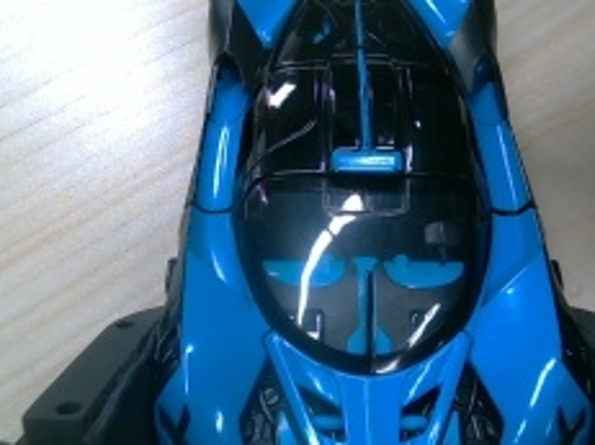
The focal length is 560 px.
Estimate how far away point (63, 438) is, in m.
0.062
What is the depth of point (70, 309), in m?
0.117
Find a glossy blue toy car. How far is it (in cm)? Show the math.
Location: (372, 405)
Edge pixels: (168, 307), (565, 307)
Size in the image = 565 - 168 = 397 px
True size ≈ 5.7 cm
Distance from the camera = focal length · true size / size in the image = 560 · 5.7 / 397 = 8.0 cm
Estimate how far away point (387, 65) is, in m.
0.091
